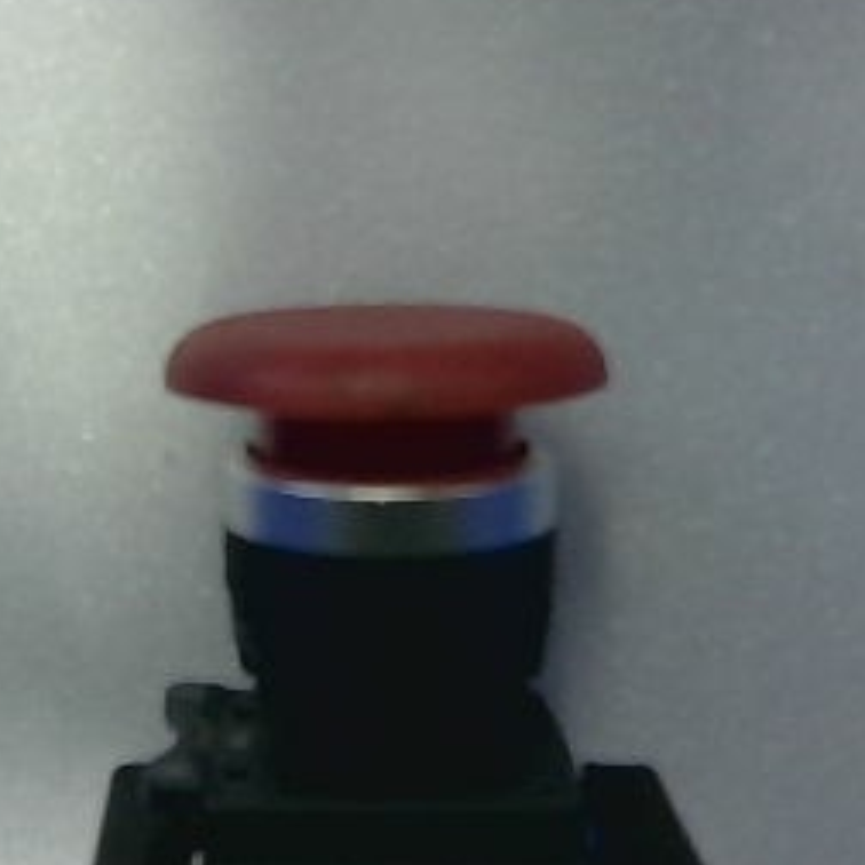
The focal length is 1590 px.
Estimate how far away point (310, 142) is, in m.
0.164
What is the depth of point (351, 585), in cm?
13.0
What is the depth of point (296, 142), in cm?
16.4
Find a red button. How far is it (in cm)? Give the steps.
Position in the image: (368, 396)
Edges: (180, 393), (581, 393)
Apparent span = 581 − 180 = 401 px
True span ≈ 3.5 cm
Distance = focal length × true span ÷ apparent span = 1590 × 3.5 ÷ 401 = 13.9 cm
